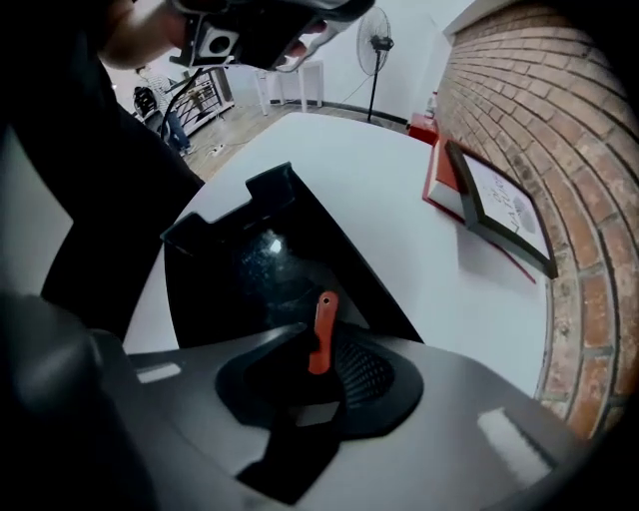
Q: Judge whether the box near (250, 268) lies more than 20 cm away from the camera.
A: no
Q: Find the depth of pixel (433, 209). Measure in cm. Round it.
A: 16 cm
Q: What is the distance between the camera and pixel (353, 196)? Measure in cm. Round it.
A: 17 cm
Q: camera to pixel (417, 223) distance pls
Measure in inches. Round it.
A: 6 in
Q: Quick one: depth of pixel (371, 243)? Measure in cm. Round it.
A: 14 cm
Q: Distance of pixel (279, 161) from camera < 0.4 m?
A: yes
